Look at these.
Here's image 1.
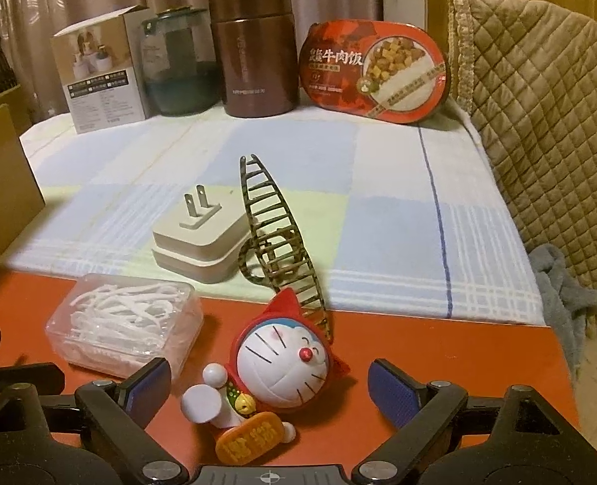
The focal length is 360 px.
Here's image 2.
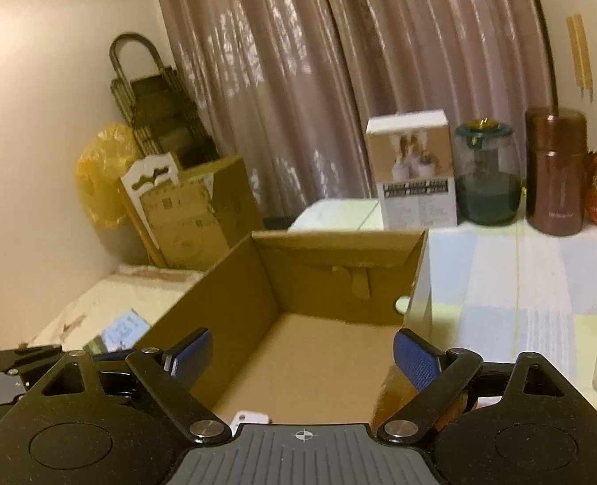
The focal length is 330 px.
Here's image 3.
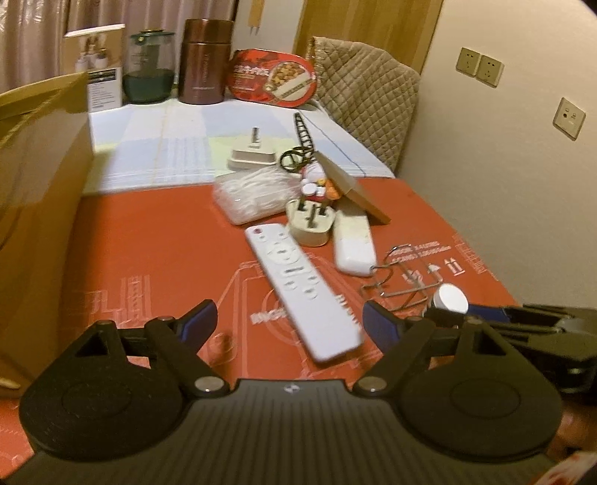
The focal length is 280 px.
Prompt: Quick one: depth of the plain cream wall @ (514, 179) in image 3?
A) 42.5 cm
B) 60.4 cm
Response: B

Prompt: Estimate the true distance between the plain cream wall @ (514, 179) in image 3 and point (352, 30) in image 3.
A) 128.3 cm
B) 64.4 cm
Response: B

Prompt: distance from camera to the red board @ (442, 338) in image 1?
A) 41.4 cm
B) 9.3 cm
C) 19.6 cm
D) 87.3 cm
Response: C

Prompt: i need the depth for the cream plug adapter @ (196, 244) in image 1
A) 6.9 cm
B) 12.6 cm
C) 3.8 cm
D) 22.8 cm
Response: D

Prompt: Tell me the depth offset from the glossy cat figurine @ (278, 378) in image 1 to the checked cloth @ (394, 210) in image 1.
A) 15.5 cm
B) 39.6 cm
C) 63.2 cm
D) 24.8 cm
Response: A

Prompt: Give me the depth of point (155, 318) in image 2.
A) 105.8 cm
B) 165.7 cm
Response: A

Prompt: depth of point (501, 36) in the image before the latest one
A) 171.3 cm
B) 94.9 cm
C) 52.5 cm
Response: B

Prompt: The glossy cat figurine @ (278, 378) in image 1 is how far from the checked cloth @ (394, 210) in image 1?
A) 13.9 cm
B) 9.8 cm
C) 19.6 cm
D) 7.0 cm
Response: C

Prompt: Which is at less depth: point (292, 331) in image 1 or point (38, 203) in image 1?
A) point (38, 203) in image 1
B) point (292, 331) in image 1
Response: B

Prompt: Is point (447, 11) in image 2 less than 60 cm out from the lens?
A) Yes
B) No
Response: B

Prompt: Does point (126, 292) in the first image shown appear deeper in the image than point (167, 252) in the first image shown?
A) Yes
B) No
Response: B

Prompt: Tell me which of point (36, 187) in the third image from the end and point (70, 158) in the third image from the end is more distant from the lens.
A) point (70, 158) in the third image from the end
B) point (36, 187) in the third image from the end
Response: A

